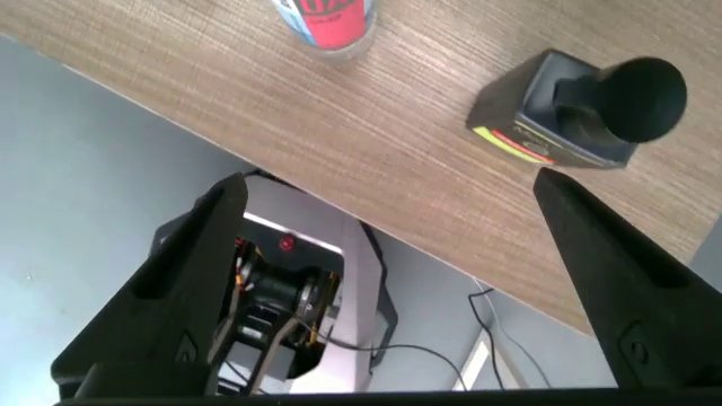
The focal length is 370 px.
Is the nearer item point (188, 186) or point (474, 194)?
point (474, 194)

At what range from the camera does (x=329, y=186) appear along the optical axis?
276 millimetres

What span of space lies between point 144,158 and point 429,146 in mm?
979

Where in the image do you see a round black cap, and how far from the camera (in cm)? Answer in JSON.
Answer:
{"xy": [643, 99], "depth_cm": 13.2}

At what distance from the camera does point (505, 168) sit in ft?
0.89

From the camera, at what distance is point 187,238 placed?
3.73 inches

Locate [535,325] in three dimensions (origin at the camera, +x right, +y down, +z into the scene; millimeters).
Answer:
(505, 354, 1068)

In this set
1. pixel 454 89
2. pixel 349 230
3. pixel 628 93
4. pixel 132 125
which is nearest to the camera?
pixel 628 93

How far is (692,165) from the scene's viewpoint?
26.9cm

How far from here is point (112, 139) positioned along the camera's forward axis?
1.00 m

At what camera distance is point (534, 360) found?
1073mm

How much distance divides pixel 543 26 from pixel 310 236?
0.61 meters

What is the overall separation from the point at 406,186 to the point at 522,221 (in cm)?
9.0

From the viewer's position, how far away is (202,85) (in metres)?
0.27

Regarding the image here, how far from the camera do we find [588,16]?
25.8 cm

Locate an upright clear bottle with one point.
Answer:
[327, 23]

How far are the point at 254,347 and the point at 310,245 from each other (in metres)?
0.27

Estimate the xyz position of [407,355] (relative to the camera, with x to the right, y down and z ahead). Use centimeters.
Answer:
(14.0, 45.3, 109.5)

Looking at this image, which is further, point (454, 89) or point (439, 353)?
point (439, 353)
